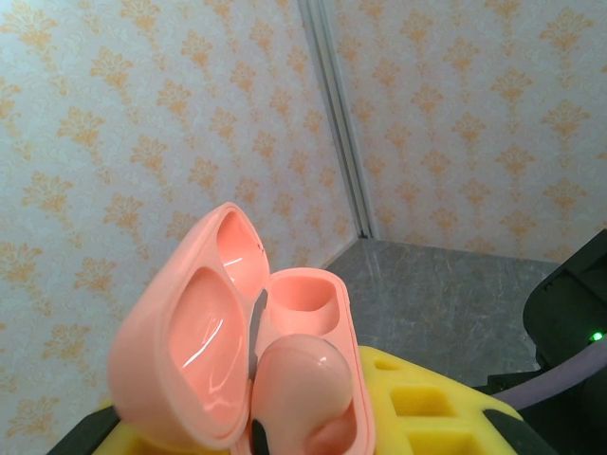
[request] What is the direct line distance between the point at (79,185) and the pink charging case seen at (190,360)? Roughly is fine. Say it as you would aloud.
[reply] Twenty inches
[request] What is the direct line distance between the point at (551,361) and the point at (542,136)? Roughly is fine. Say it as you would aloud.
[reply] Twenty-one inches
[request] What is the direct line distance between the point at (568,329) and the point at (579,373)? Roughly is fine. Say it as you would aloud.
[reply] One inch
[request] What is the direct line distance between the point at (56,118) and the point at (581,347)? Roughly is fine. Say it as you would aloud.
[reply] Twenty-two inches
